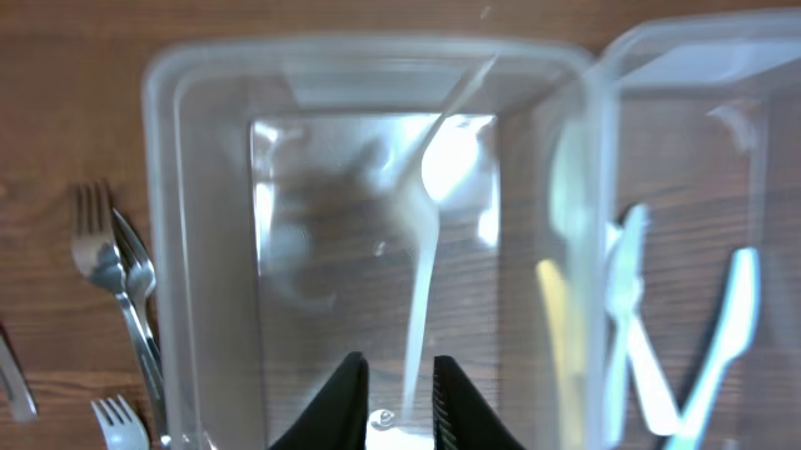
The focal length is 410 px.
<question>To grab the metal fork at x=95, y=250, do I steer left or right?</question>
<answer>Pretty sure it's left.</answer>
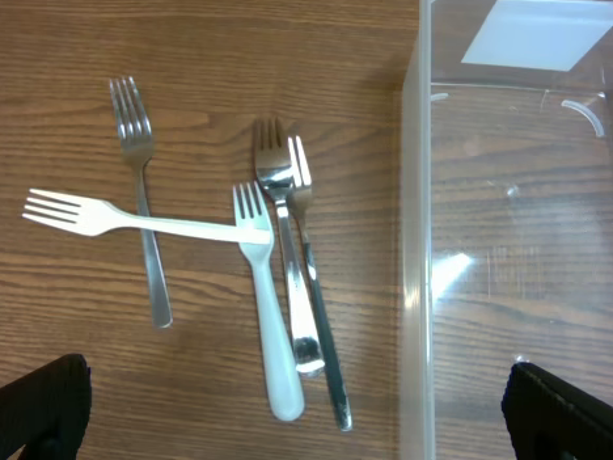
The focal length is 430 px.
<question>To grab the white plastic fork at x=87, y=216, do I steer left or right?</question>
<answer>Pretty sure it's left.</answer>
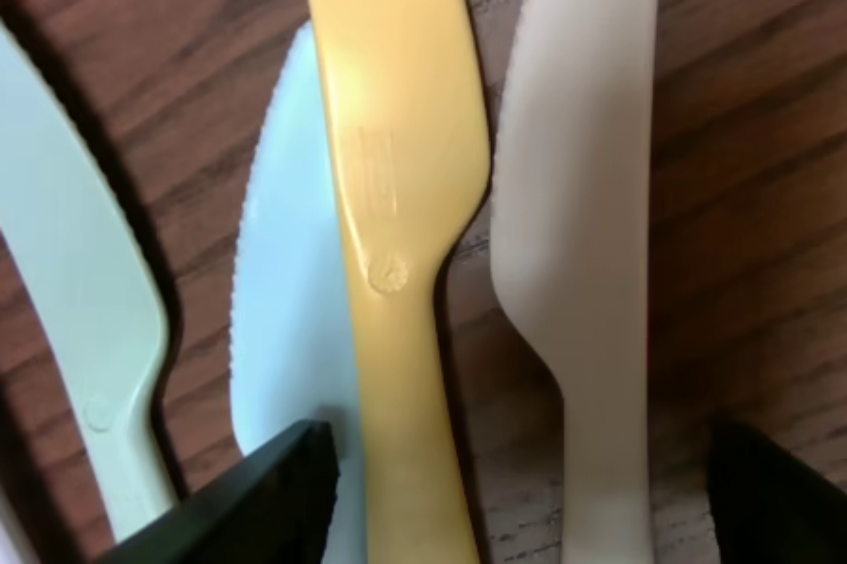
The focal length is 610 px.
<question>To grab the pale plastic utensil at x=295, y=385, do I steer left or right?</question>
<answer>Pretty sure it's left.</answer>
